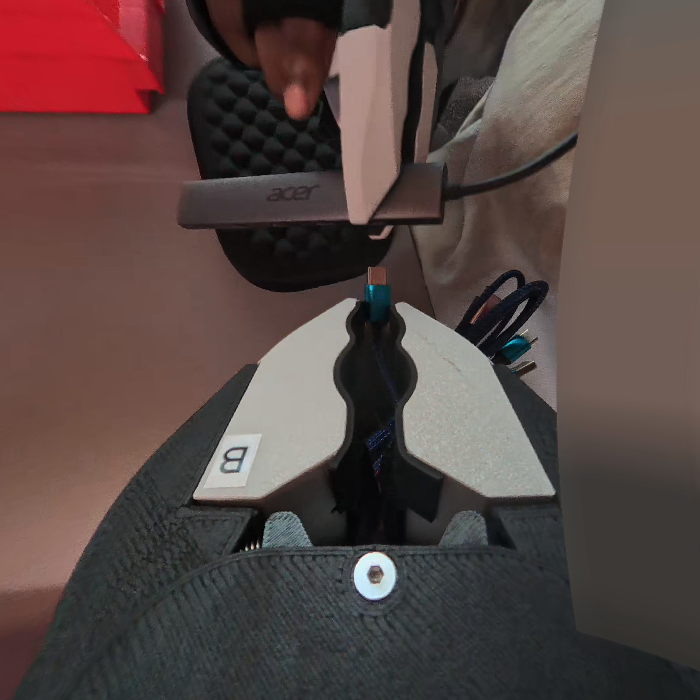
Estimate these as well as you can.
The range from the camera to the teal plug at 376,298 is 5in.
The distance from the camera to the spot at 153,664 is 2in.
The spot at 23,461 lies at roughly 9in from the camera.
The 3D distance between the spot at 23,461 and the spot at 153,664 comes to 10in.
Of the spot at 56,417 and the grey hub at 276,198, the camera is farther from the spot at 56,417.
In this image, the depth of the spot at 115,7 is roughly 11in.
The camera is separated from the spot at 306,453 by 3in.
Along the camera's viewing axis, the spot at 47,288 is 10in out.
